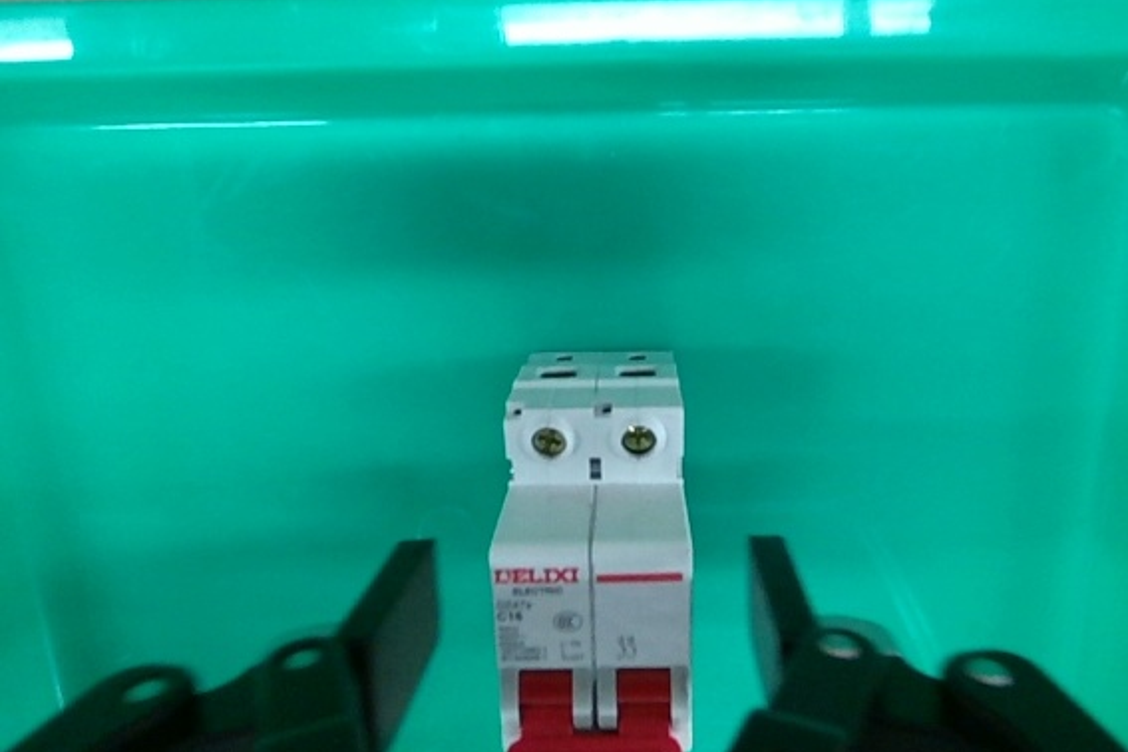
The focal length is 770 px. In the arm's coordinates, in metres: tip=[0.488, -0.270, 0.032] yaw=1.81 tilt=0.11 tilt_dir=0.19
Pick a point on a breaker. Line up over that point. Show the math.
Breaker: pixel (589, 546)
Where the gripper would land: (590, 569)
Gap right in the picture: about 0.002 m
Gap up in the picture: about 0.020 m
Picture right, in the arm's axes = (cos(yaw), sin(yaw)) = (cos(1.81), sin(1.81)) = (-0.237, 0.972)
Picture up, in the arm's axes = (-sin(yaw), cos(yaw)) = (-0.972, -0.237)
Move = gap right * picture right + gap up * picture up = 0.002 * (-0.237, 0.972) + 0.020 * (-0.972, -0.237) = (-0.020, -0.003) m
Target = tip + move = (0.488, -0.270) + (-0.020, -0.003) = (0.468, -0.273) m
Length of the move = sqrt((-0.020)^2 + (-0.003)^2) = 0.02022 m
Lined up to begin with (within 0.02 m)? 0.02022 >= 0.02, so no
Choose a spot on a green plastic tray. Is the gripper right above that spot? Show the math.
Green plastic tray: pixel (940, 235)
Where the gripper would land: (590, 569)
Gap right in the picture: about 0.084 m
Gap up in the picture: about 0.065 m
Picture right, in the arm's axes = (cos(yaw), sin(yaw)) = (cos(1.81), sin(1.81)) = (-0.237, 0.972)
Picture up, in the arm's axes = (-sin(yaw), cos(yaw)) = (-0.972, -0.237)
Move = gap right * picture right + gap up * picture up = 0.084 * (-0.237, 0.972) + 0.065 * (-0.972, -0.237) = (-0.083, 0.066) m
Target = tip + move = (0.488, -0.270) + (-0.083, 0.066) = (0.405, -0.204) m
Length of the move = sqrt((-0.083)^2 + 0.066^2) = 0.106 m
Lined up (within 0.02 m)? 0.106 >= 0.02, so no
